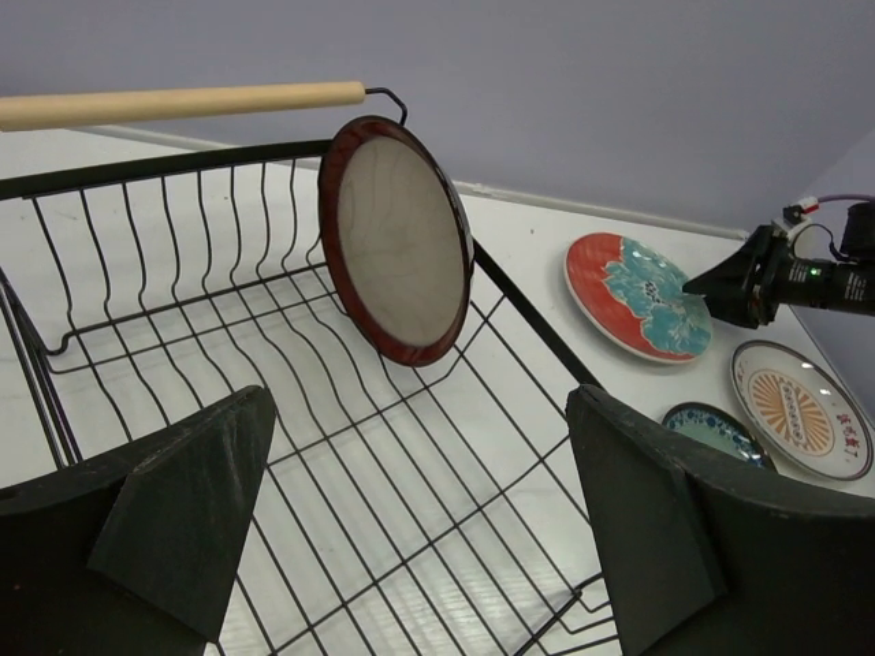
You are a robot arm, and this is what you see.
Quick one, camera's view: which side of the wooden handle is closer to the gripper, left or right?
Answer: right
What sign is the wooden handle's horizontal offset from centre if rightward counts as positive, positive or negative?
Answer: negative
